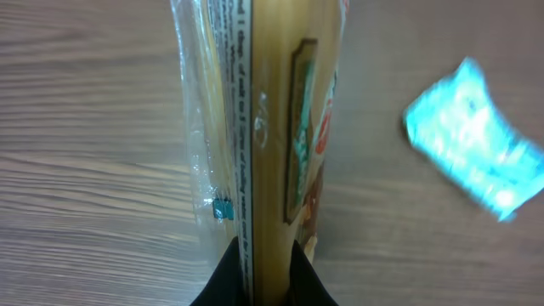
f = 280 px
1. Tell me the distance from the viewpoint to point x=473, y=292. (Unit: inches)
10 in.
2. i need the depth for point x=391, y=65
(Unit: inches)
10 in.
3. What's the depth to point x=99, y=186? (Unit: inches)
10 in.
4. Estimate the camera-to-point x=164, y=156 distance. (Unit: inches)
10 in.
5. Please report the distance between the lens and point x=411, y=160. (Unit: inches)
10 in.
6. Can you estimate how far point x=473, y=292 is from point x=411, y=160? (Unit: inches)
6 in.
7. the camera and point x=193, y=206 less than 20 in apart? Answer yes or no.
Yes.
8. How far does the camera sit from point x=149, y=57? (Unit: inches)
10 in.
